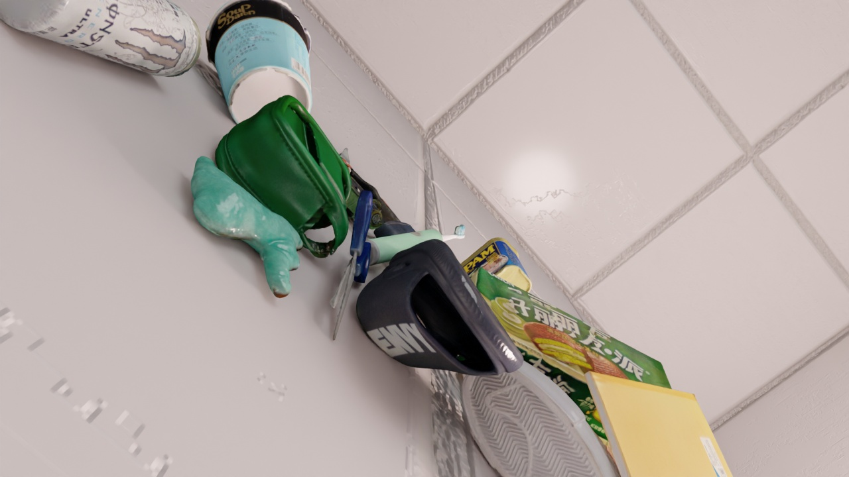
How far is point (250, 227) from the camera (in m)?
0.38
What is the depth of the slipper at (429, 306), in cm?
49.6
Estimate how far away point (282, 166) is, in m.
0.48
